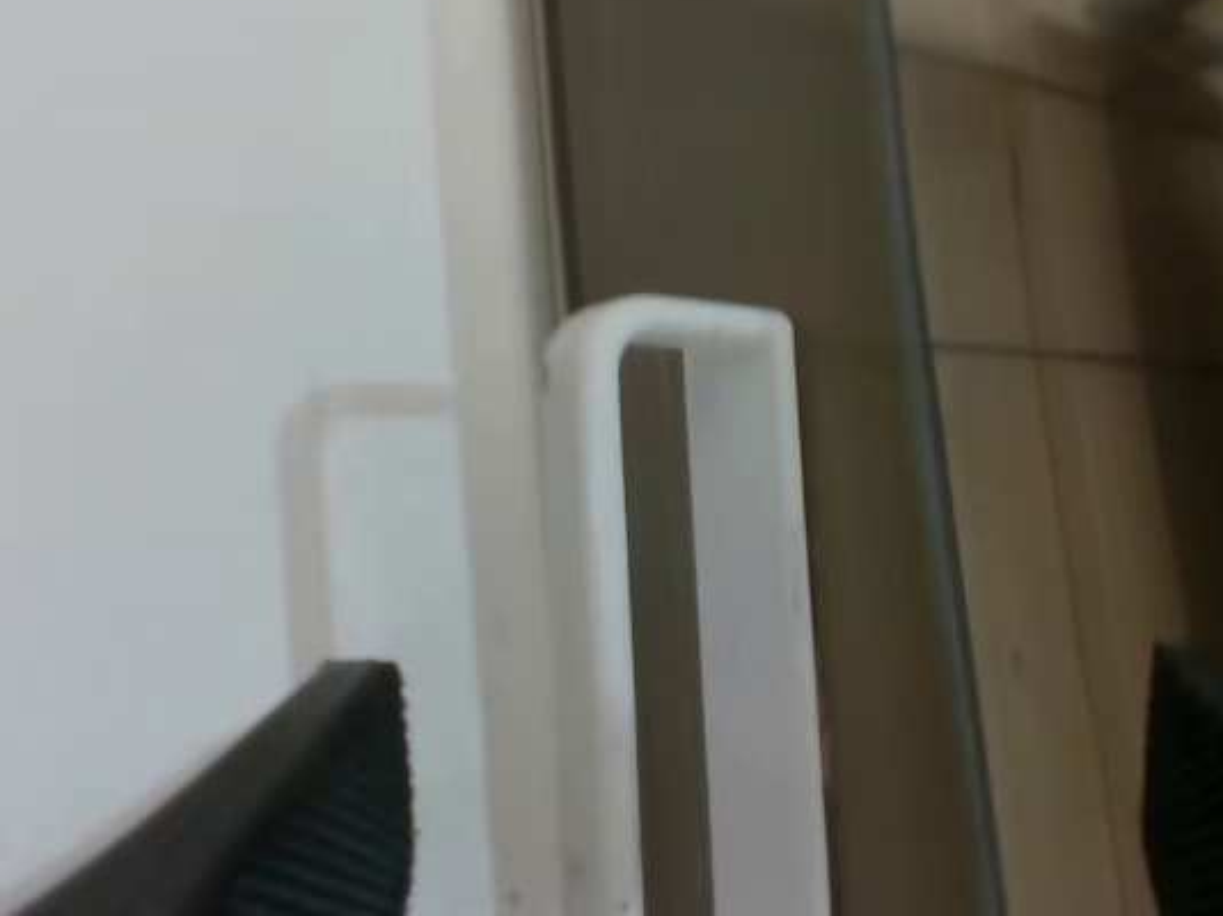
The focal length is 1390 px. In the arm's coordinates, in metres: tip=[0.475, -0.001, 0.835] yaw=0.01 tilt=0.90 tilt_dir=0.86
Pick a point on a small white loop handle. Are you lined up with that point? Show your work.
Small white loop handle: pixel (688, 596)
Going straight down, the gripper lands at: (178, 711)
Gap right in the picture ≈ 0.087 m
Gap up in the picture ≈ 0.020 m
Picture right, in the arm's axes = (cos(yaw), sin(yaw)) = (cos(0.01), sin(0.01)) = (1.000, 0.010)
Picture up, in the arm's axes = (-sin(yaw), cos(yaw)) = (-0.010, 1.000)
Move = gap right * picture right + gap up * picture up = 0.087 * (1.000, 0.010) + 0.020 * (-0.010, 1.000) = (0.087, 0.021) m
New position = tip + move = (0.475, -0.001) + (0.087, 0.021) = (0.562, 0.020) m
Distance to move = sqrt(0.087^2 + 0.021^2) = 0.089 m
Lined up (within 0.02 m)? 0.089 >= 0.02, so no
